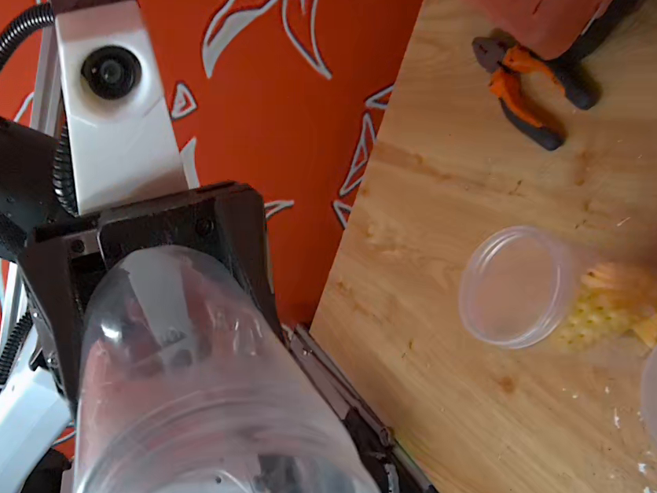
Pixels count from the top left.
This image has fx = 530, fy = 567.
Order point [244, 29] and point [81, 137] by distance to the camera: which is closest?
point [81, 137]
Order point [98, 72] and point [517, 118] by distance to the camera: which is closest?
point [98, 72]
Order point [533, 326] and point [273, 89] by distance to the camera: which is closest?
point [533, 326]
